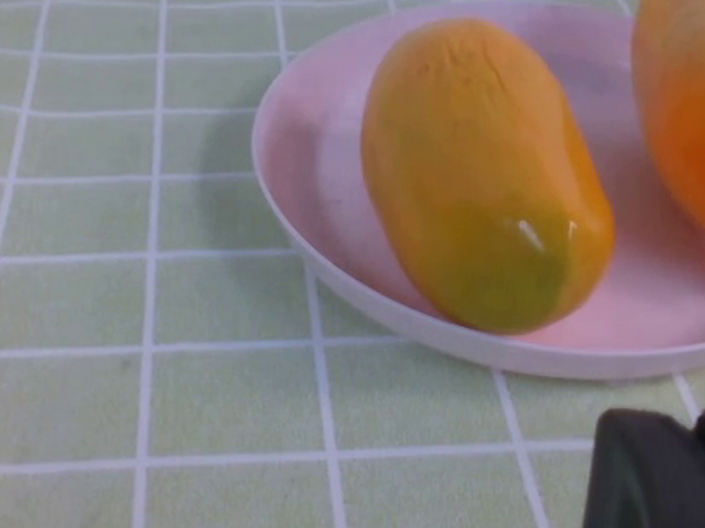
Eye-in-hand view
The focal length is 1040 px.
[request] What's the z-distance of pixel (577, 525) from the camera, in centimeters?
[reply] 24.7
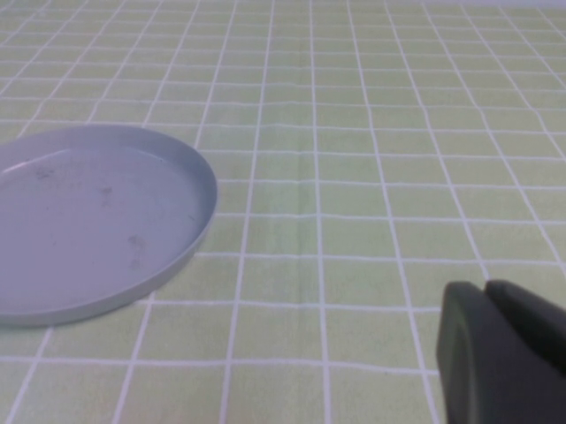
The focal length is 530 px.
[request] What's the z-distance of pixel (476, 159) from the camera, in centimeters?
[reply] 43.9
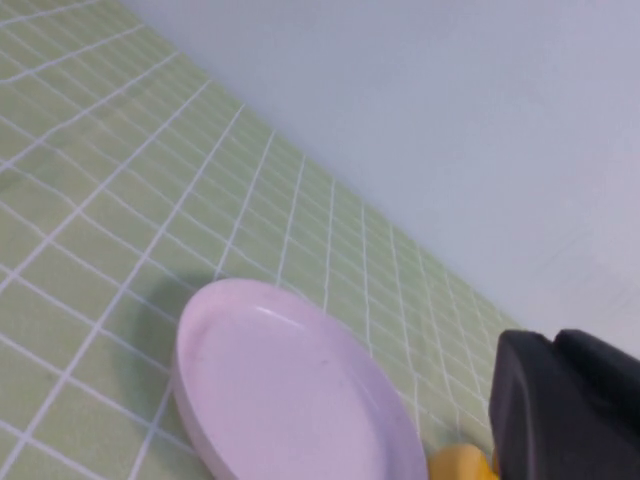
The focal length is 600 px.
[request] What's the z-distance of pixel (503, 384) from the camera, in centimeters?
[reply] 10.3
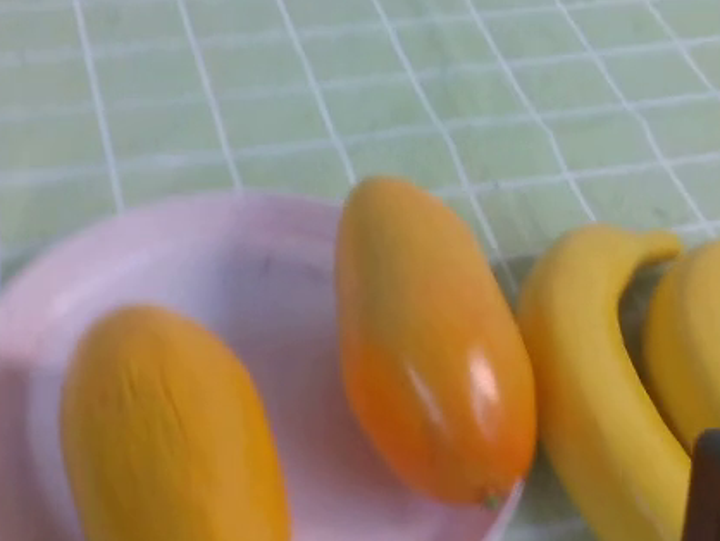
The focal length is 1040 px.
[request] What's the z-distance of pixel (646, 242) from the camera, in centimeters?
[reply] 38.8
